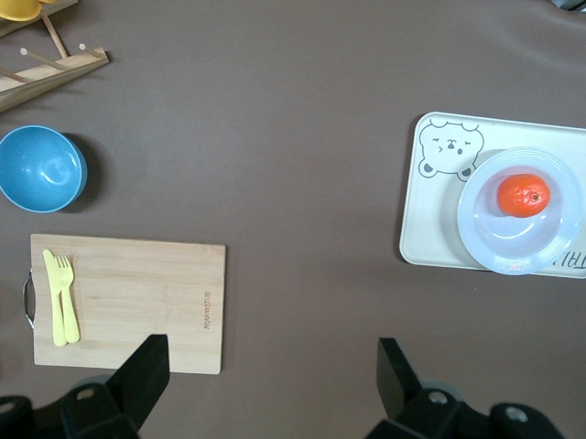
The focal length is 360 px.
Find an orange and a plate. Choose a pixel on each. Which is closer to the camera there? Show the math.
Orange: at (524, 196), depth ≈ 57.1 cm
Plate: at (513, 251), depth ≈ 64.1 cm
Depths: 57.1 < 64.1
Closer: orange
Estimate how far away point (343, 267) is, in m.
0.637
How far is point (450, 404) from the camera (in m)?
0.102
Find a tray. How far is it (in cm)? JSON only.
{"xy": [430, 229], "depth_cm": 63.1}
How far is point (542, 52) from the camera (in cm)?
60.1
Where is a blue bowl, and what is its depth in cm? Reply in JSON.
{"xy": [41, 169], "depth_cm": 58.1}
